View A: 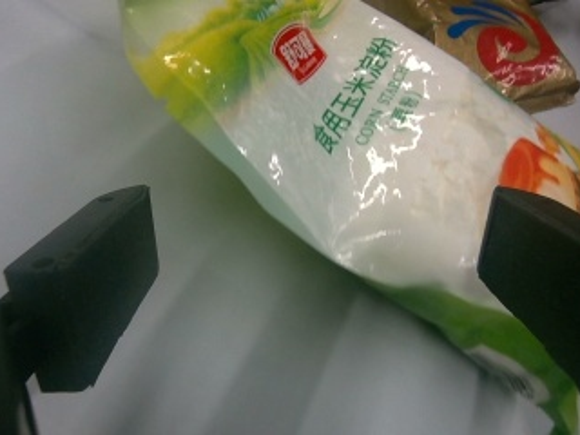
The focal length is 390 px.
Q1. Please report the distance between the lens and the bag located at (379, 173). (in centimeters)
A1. 12.9 centimeters

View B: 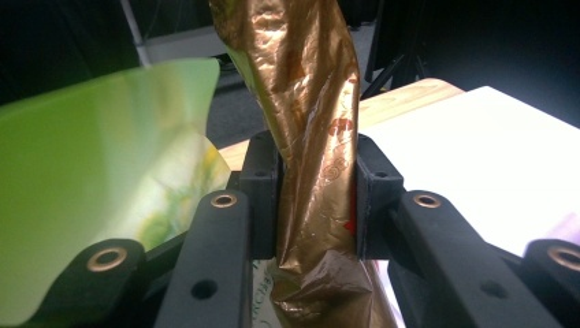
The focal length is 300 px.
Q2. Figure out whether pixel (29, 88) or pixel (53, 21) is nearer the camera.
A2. Pixel (53, 21)

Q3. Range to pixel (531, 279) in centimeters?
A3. 6.1 centimeters

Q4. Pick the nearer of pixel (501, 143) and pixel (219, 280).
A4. Pixel (219, 280)

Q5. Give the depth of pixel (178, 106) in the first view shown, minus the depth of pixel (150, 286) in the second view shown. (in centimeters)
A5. 6.0 centimeters

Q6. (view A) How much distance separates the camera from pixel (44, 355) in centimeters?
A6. 6.5 centimeters

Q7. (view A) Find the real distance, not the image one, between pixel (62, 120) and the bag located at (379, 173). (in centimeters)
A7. 11.2 centimeters

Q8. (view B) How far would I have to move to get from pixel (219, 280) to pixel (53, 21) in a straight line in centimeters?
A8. 153.9 centimeters

